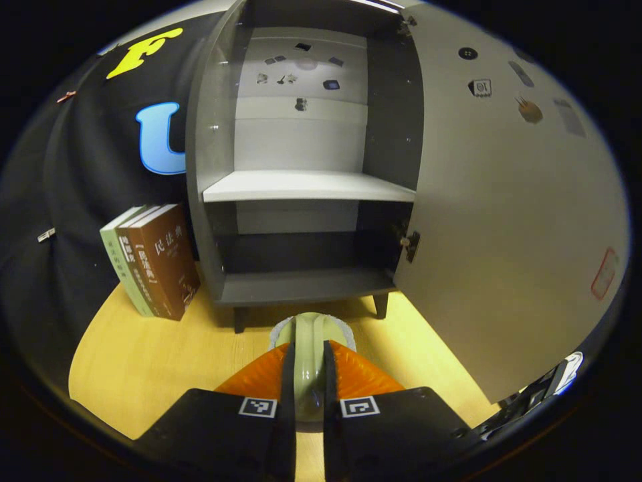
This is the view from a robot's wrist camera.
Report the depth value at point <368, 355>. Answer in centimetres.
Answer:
37.7cm.
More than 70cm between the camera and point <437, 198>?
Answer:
No.
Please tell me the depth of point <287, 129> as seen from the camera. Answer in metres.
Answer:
0.489m.
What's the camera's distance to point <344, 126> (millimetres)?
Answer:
519mm.
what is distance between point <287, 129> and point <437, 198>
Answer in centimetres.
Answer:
42.1cm.
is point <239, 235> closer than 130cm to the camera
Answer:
Yes.
